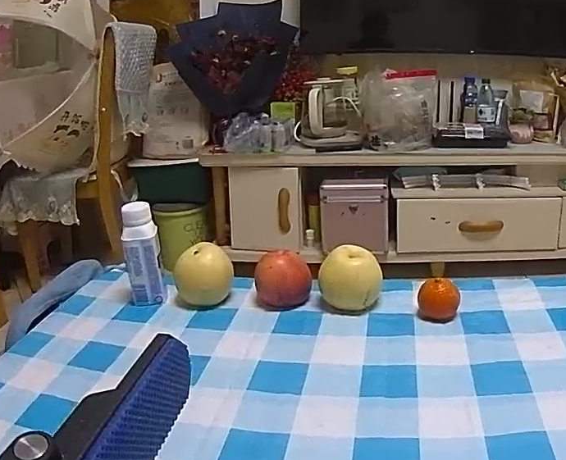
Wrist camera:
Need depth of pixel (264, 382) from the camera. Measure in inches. Looks like 19.7 inches.
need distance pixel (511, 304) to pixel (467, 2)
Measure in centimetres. Roughly 138.2 centimetres.
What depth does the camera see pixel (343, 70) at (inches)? I'd say 68.9 inches.
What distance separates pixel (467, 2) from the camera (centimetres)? 157.5 centimetres, roughly.
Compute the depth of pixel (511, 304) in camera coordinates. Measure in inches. 23.3 inches or so.
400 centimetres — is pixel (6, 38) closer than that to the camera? Yes.
